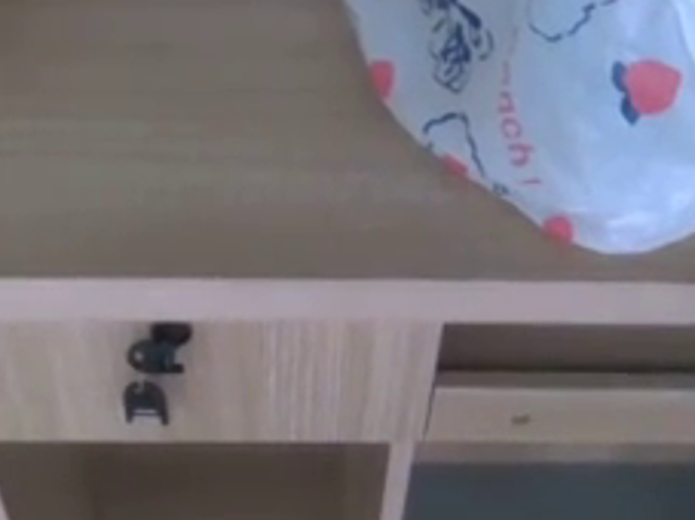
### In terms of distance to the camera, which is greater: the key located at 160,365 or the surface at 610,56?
key located at 160,365

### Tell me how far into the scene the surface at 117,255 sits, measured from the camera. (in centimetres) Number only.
46.5

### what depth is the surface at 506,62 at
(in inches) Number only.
17.3

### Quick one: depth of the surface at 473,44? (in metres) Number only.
0.471

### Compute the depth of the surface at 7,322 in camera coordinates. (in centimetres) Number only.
47.6

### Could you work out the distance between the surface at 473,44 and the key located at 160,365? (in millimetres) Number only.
210

